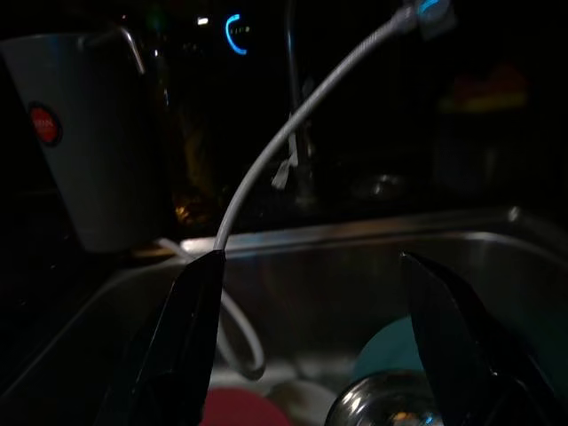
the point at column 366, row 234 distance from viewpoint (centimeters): 45
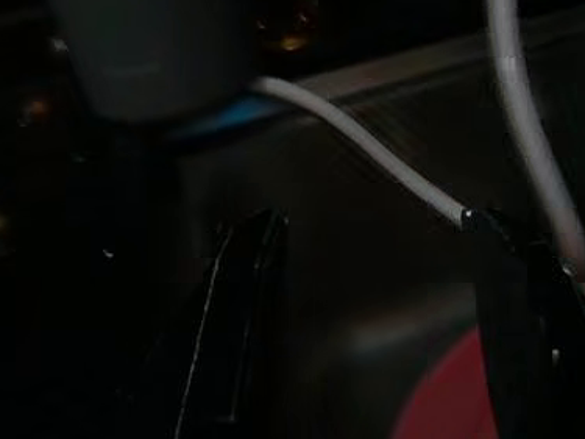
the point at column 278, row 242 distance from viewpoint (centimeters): 10
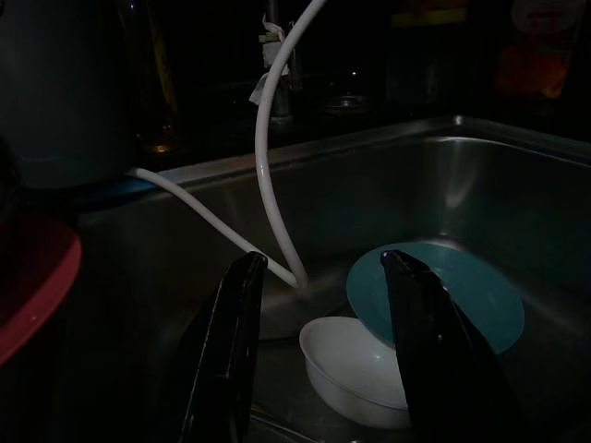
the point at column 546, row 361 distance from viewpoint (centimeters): 40
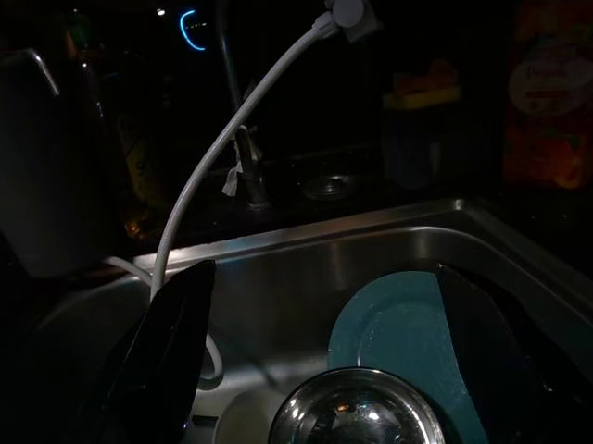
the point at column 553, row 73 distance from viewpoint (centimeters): 38
